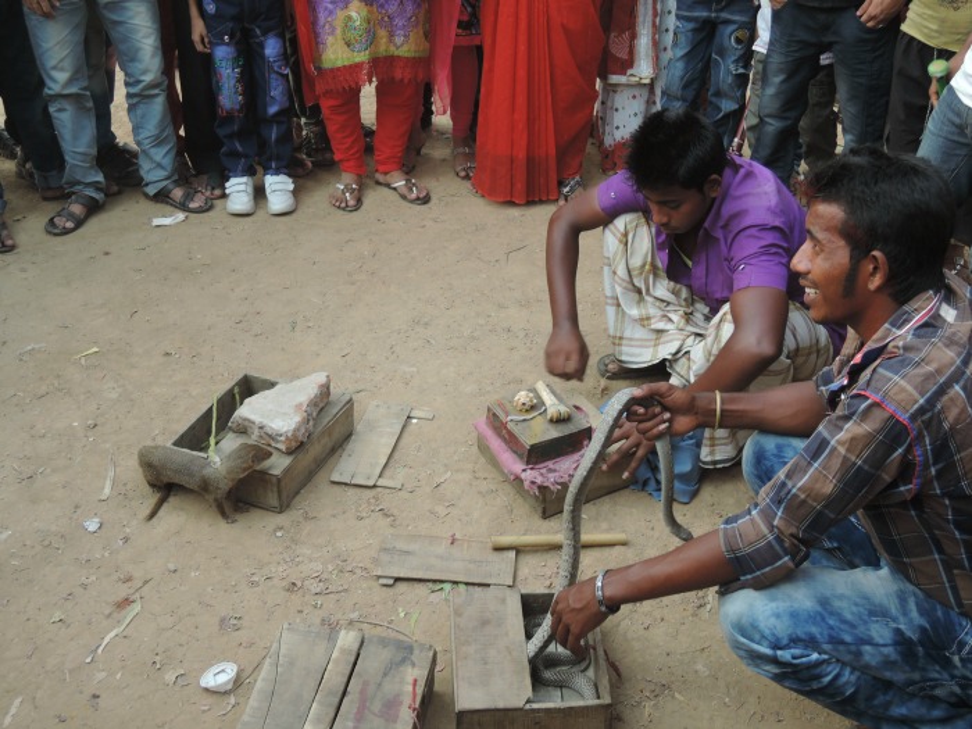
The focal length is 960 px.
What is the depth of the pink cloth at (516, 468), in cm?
325.4
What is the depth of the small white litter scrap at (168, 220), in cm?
532.4
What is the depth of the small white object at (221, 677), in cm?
267.8
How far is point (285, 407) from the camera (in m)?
3.33
